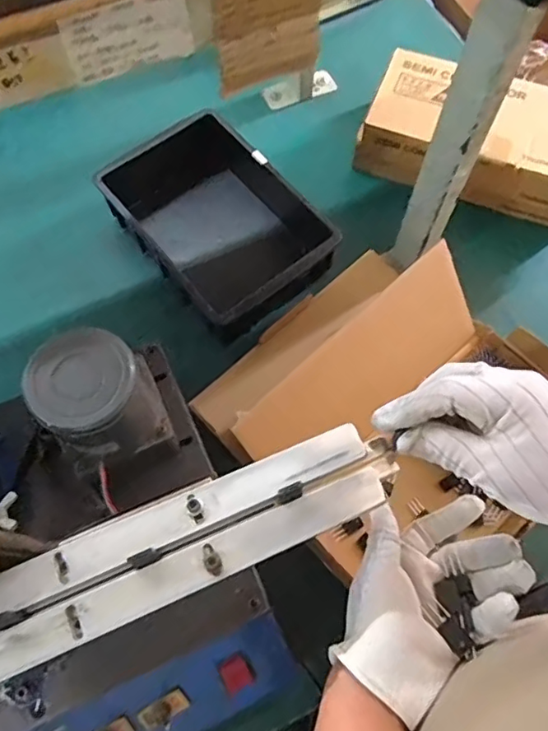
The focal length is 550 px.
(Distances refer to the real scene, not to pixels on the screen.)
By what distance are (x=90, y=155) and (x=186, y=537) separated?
0.857 meters

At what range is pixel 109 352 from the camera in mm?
381

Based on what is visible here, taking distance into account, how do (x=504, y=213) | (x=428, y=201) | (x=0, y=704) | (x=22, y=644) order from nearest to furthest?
(x=22, y=644), (x=0, y=704), (x=428, y=201), (x=504, y=213)

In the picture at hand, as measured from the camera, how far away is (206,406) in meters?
0.683

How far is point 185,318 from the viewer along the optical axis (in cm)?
73.1

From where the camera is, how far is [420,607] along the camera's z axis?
383mm

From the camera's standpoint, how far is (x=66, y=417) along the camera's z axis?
1.206 feet

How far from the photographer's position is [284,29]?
41.4 cm

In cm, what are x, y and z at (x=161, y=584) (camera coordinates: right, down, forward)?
(-6.6, 12.9, 32.6)

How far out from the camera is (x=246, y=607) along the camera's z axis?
43.7 centimetres

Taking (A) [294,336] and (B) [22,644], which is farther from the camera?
(A) [294,336]

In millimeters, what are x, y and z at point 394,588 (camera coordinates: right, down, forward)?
(82, 152, 376)

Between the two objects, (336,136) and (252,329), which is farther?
(336,136)

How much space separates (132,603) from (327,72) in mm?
875

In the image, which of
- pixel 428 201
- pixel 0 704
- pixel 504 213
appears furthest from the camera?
pixel 504 213

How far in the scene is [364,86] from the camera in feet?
3.026

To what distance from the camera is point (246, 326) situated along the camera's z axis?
2.385 feet

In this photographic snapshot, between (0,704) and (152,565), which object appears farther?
(0,704)

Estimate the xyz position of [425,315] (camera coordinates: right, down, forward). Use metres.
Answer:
(0.184, -0.060, 0.669)

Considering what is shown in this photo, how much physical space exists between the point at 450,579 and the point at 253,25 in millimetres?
432

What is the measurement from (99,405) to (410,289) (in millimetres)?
413

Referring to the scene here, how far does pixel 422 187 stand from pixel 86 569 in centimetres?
55.8

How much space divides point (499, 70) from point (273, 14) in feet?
0.713
